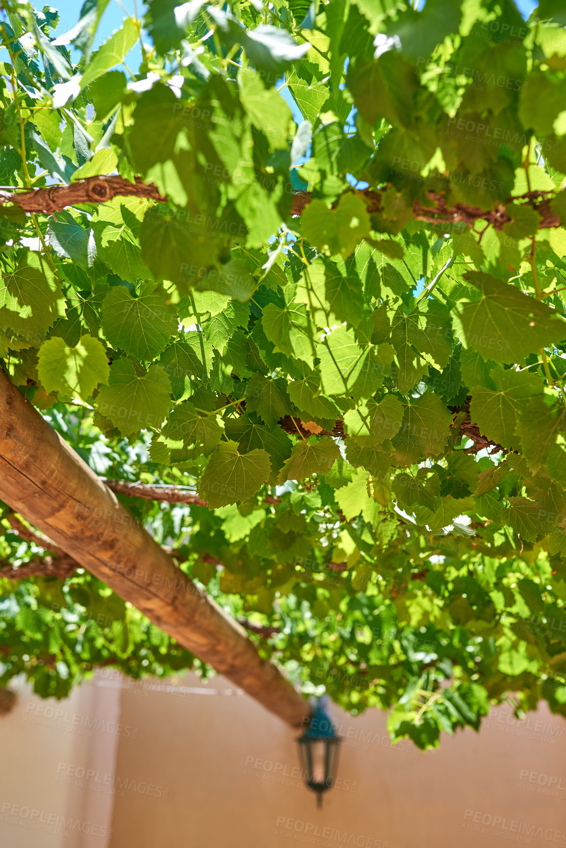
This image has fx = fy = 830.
I'm about to grab the green grape leaf @ x=503, y=404. How wide is it in metres? Use a full sentence.
=> In reality, the green grape leaf @ x=503, y=404 is 0.11 meters wide.
What is the depth value of the green grape leaf @ x=503, y=404 in metres? Use a full sentence.
=> The camera sees the green grape leaf @ x=503, y=404 at a depth of 1.27 meters.
